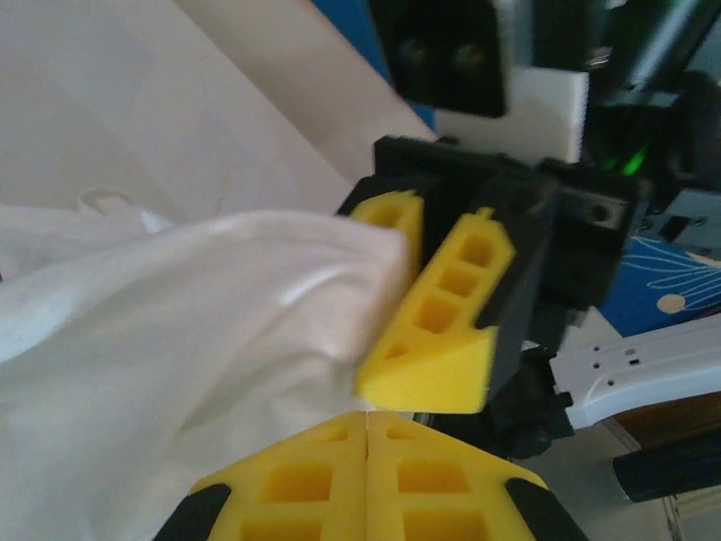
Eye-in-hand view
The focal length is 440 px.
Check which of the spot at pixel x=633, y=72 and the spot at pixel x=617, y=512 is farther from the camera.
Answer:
The spot at pixel x=617, y=512.
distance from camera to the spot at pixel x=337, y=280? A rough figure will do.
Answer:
About 13 centimeters.
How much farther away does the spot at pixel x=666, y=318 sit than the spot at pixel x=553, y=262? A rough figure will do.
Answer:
Roughly 51 centimeters.
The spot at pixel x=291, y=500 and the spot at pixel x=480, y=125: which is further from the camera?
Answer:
The spot at pixel x=480, y=125 is further away.
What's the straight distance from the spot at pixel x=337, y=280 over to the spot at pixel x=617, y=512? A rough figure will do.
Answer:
Around 75 centimeters, point to point.
